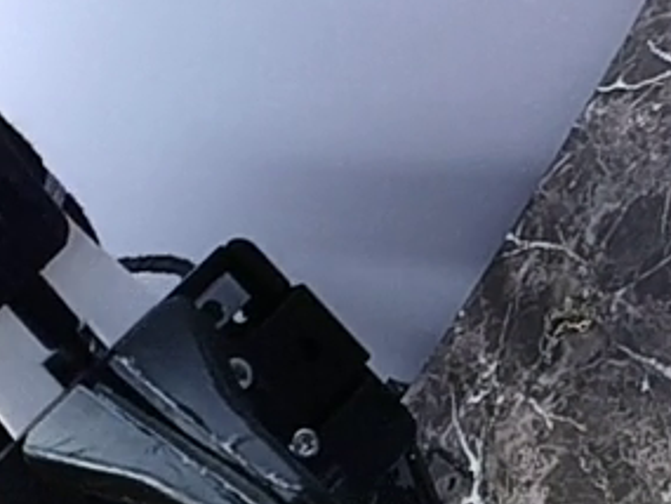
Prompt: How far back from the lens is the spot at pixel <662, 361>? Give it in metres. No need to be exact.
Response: Roughly 0.44 m.

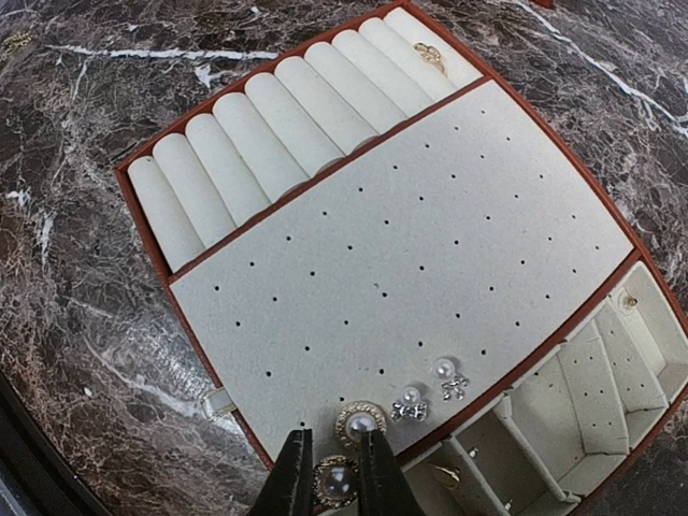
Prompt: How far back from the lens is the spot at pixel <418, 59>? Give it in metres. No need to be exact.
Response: Roughly 0.14 m.

